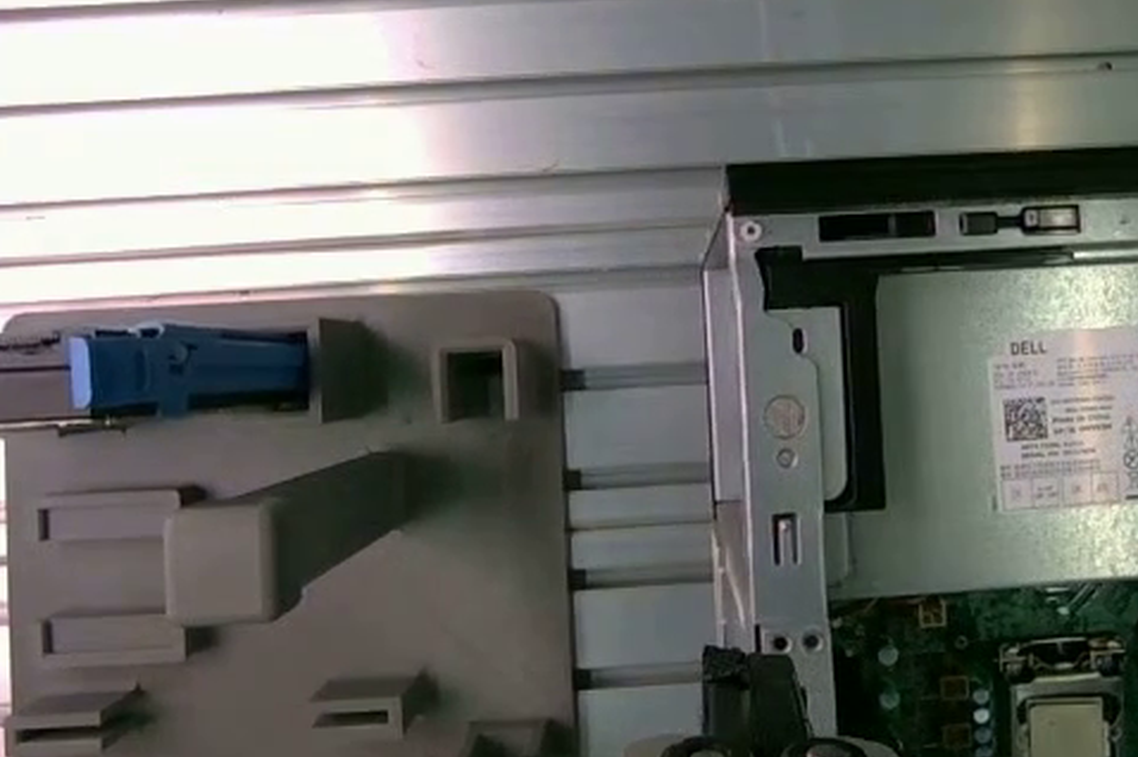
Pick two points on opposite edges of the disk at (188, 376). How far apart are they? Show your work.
Physical span ~ 2.4 cm
Endpoints: (185, 325), (191, 413)
Span in the image = sqrt((191 - 185)**2 + (413 - 325)**2) = 88 px
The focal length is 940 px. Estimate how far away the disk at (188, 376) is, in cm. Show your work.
Distance = focal length * physical span / span in the image = 940 * 2.4 / 88 = 25.6 cm
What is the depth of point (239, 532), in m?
0.23
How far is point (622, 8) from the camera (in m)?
0.39
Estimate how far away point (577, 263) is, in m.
0.38
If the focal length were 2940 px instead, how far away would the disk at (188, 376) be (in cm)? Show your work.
Distance = focal length * physical span / span in the image = 2940 * 2.4 / 88 = 80.2 cm
